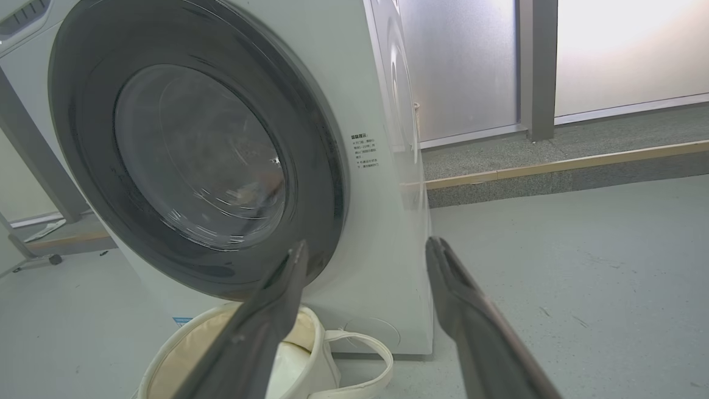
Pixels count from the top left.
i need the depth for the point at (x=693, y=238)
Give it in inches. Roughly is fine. 27
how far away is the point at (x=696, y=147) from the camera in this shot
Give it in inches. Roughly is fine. 34
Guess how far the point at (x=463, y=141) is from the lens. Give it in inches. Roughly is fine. 50
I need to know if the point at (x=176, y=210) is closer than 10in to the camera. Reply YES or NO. NO
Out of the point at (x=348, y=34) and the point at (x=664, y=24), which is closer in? point at (x=348, y=34)
